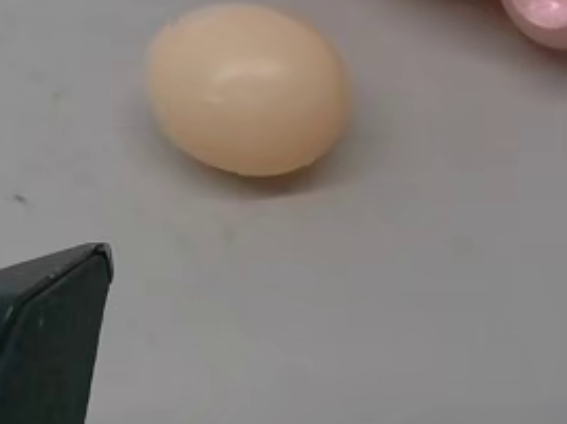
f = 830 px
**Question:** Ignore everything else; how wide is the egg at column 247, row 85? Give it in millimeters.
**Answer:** About 45 millimeters.

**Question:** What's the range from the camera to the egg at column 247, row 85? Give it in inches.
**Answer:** About 6.9 inches.

